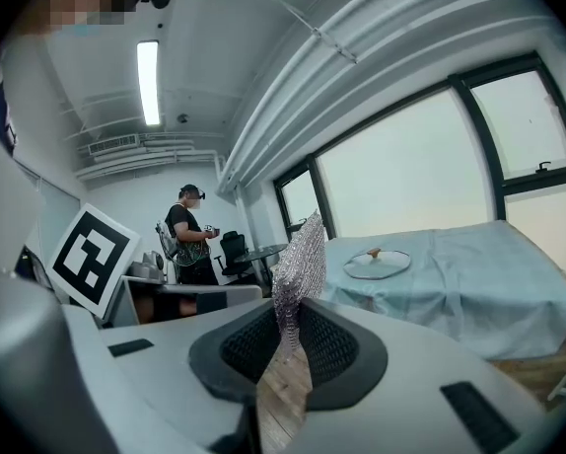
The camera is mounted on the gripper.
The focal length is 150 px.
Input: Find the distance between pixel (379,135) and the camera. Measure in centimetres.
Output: about 112.8 cm
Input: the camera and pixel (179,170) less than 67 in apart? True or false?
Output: false
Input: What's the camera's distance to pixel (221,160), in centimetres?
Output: about 296.4 cm
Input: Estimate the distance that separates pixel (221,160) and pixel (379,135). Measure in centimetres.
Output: about 296.4 cm
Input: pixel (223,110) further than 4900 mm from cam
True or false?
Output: false
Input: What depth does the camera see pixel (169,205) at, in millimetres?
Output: about 2522 mm
